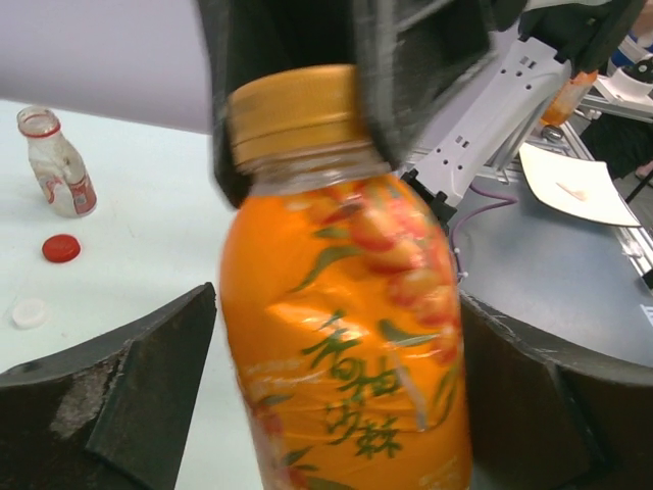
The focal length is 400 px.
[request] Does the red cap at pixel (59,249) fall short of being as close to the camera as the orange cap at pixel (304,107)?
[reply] yes
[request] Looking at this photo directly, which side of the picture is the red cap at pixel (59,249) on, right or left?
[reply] left
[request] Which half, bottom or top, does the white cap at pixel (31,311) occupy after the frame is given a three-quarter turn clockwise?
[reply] bottom
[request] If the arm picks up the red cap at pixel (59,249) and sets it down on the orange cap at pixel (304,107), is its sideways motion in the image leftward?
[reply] no
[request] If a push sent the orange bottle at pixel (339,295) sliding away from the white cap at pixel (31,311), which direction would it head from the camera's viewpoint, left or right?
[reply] right
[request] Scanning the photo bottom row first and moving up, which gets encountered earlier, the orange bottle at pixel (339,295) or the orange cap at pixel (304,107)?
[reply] the orange bottle
